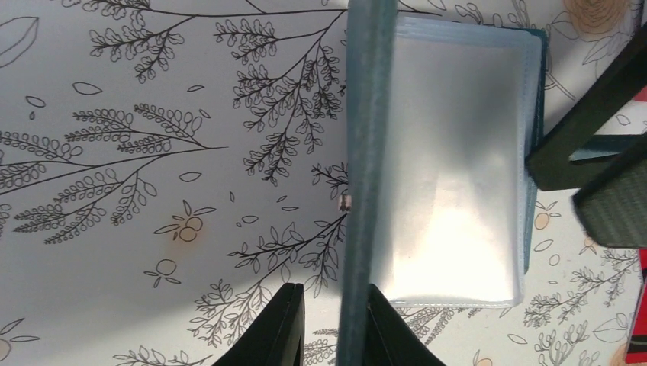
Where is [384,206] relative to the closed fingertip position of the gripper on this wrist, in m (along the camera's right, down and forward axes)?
(0.018, -0.026, 0.015)

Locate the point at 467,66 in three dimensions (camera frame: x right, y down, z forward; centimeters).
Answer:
(4.8, -3.9, 11.1)

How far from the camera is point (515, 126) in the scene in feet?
0.386

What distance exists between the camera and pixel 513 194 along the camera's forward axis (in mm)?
118

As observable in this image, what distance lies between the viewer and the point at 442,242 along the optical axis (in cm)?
11.3

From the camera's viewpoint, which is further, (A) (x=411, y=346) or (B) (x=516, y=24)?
(B) (x=516, y=24)

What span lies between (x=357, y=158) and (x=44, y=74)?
0.307ft

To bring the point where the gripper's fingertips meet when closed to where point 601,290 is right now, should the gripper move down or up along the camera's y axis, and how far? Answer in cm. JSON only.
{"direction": "down", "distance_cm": 2.2}

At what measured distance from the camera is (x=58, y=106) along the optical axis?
0.301 feet

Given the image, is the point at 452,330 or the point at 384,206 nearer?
the point at 384,206

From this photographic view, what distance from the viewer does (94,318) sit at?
10.2 centimetres

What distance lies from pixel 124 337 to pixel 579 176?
0.561 ft

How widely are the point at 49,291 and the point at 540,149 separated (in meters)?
0.173

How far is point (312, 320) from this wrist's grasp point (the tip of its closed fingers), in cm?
3.5

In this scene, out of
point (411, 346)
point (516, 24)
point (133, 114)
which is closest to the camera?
point (411, 346)

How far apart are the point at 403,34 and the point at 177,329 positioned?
124 mm

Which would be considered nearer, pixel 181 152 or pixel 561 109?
pixel 181 152

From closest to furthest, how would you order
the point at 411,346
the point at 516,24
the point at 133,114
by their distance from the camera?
the point at 411,346 → the point at 133,114 → the point at 516,24

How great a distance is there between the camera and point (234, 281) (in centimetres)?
11.4

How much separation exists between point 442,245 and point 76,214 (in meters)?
0.115

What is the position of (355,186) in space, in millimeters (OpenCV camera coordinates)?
(10, 1, 112)

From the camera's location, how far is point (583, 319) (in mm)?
169

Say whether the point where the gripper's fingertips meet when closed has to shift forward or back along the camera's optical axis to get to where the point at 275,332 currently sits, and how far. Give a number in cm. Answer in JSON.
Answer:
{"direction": "back", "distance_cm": 3.0}

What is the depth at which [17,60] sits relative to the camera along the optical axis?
0.288 ft

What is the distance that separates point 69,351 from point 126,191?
2.11 inches

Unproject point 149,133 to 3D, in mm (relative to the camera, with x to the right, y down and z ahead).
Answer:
(-53, -15, 99)

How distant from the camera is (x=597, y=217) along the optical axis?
0.271 ft
